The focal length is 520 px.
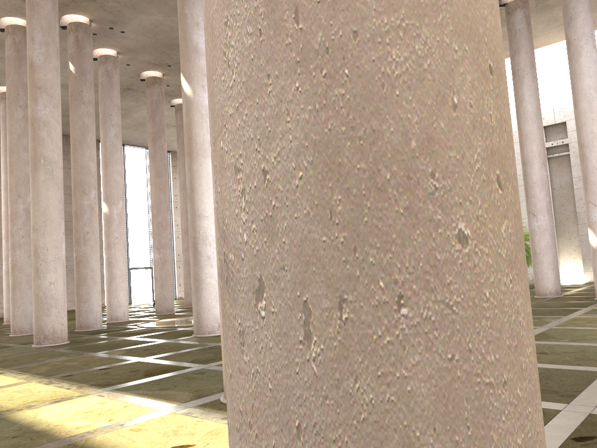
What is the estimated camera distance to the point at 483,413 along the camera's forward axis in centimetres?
102

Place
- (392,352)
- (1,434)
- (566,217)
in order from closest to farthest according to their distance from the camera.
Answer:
(392,352)
(1,434)
(566,217)

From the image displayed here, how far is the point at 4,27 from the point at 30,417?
16.2m

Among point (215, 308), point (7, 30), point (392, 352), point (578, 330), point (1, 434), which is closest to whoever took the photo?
point (392, 352)

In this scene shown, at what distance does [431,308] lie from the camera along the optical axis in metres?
1.02

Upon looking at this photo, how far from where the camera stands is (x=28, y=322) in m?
16.6

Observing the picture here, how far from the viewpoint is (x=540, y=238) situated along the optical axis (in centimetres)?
1728

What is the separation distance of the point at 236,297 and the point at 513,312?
0.61 meters

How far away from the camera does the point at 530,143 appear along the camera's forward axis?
17.6 m

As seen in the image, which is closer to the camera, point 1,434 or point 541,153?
point 1,434

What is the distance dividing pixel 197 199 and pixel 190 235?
0.95 meters

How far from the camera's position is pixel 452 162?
1061 millimetres

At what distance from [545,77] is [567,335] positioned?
18.8m

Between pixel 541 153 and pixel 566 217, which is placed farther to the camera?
pixel 566 217

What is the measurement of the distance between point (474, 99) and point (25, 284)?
18.2m

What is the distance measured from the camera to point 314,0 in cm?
108

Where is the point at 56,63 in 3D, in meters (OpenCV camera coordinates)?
(-6.53, -4.31, 13.93)

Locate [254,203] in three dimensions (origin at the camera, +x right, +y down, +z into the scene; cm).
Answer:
(-10, -5, 114)

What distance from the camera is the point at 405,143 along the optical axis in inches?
40.9

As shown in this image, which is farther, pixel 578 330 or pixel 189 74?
pixel 189 74

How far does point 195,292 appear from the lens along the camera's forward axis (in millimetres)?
12963

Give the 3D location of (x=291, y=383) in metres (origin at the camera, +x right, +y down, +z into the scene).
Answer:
(-0.01, 0.33, 1.06)

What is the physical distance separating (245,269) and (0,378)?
9.28 metres
